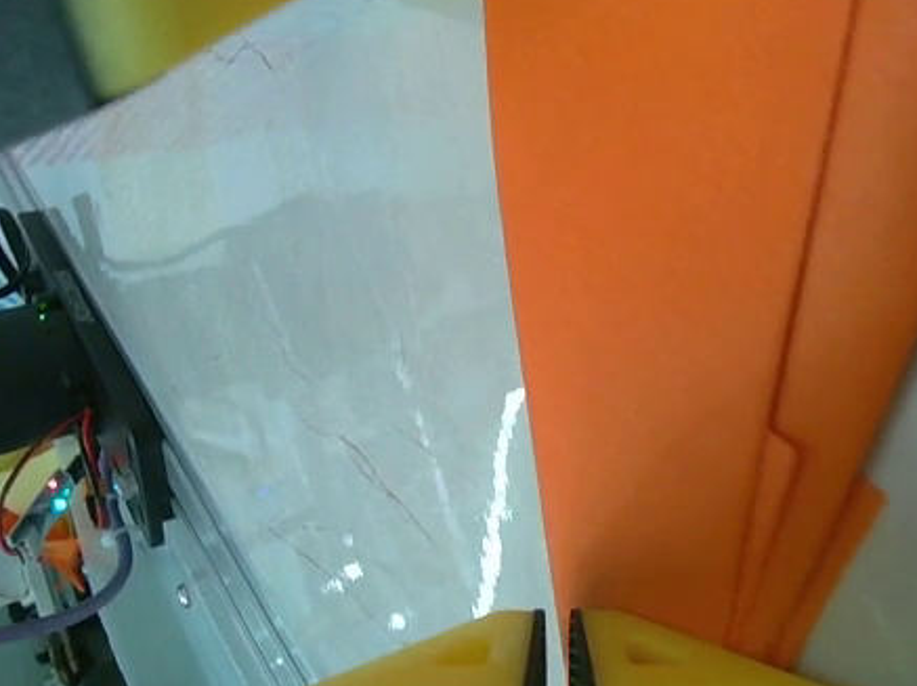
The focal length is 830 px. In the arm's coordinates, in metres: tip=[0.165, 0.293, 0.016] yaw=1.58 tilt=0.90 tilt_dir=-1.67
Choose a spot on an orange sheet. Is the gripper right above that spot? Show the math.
Orange sheet: at (771, 49)
Where the gripper would land: (579, 638)
Offset right in the image ≈ 0.020 m
Offset up in the image ≈ 0.064 m
Image right, in the arm's axes = (cos(yaw), sin(yaw)) = (cos(1.58), sin(1.58)) = (-0.009, 1.000)
Image up, in the arm's axes = (-sin(yaw), cos(yaw)) = (-1.000, -0.009)
Move = offset right × image right + offset up × image up = 0.020 × (-0.009, 1.000) + 0.064 × (-1.000, -0.009) = (-0.064, 0.019) m
New position = tip + move = (0.165, 0.293) + (-0.064, 0.019) = (0.101, 0.312) m
Distance to move = √((-0.064)² + 0.019²) = 0.067 m
Lined up (within 0.02 m)? 0.067 ≥ 0.02, so no
